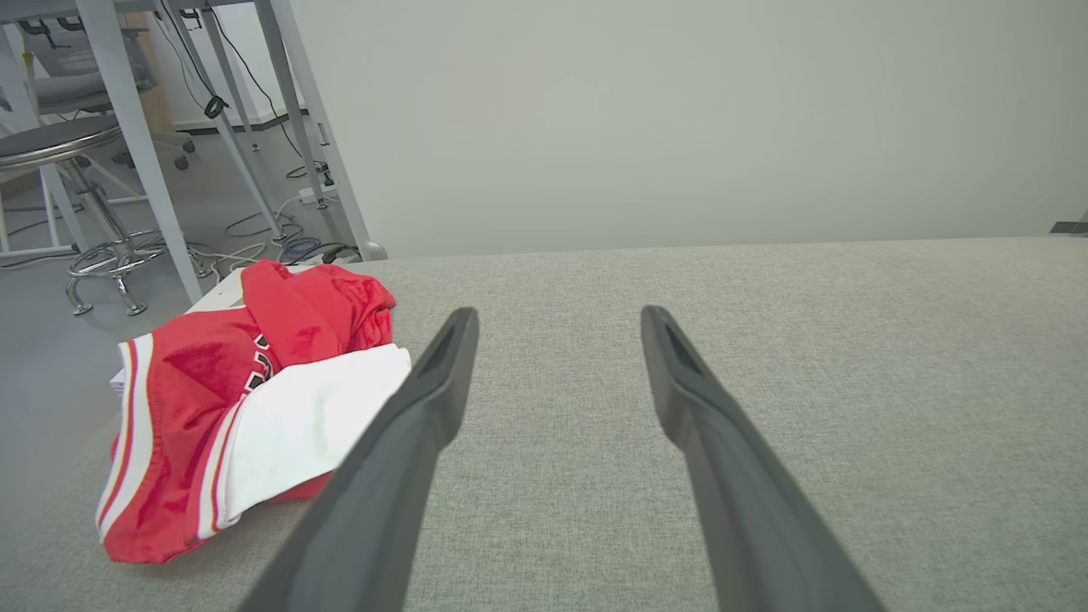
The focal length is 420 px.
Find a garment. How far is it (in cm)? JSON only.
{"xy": [311, 317], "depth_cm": 31.4}
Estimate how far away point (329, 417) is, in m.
0.247
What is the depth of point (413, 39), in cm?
55.1
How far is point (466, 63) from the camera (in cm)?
56.2
